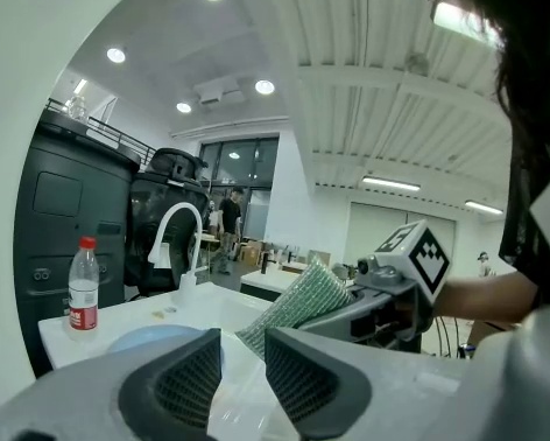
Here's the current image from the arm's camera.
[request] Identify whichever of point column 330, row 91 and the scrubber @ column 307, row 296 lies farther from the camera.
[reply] point column 330, row 91
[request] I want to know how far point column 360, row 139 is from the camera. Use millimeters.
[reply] 2852 mm
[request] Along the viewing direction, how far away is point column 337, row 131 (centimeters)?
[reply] 275.9 cm
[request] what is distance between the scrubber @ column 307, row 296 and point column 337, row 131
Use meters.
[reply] 3.163 m
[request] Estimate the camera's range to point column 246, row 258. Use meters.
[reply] 4.867 m
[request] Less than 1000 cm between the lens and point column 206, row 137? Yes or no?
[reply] yes
